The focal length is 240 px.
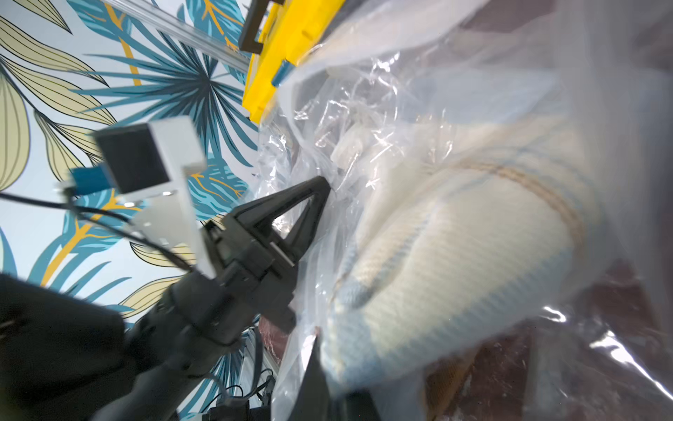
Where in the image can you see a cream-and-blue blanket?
(454,237)

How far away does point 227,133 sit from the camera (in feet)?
2.307

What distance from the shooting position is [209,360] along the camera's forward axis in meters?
0.157

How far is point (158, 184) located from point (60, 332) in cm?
7.6

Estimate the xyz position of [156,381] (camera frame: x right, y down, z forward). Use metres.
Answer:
(-0.108, 0.101, 0.146)

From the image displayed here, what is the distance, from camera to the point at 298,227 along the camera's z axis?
0.641 feet

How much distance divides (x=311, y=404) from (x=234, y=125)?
2.513ft

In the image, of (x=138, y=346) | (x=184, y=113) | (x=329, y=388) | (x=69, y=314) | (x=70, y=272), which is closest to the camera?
(x=329, y=388)

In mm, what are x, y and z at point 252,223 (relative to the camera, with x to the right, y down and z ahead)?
(-54, 10, 161)

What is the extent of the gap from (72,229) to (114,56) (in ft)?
1.283

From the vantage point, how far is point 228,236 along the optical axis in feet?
0.507

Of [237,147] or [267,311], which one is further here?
[237,147]

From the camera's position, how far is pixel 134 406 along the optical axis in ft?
0.463

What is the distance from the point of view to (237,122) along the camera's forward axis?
0.720 metres

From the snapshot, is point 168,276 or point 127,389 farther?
point 168,276

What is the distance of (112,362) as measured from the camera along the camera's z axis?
0.127m

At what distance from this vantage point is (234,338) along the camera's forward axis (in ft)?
0.538

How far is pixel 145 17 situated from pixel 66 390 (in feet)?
2.587
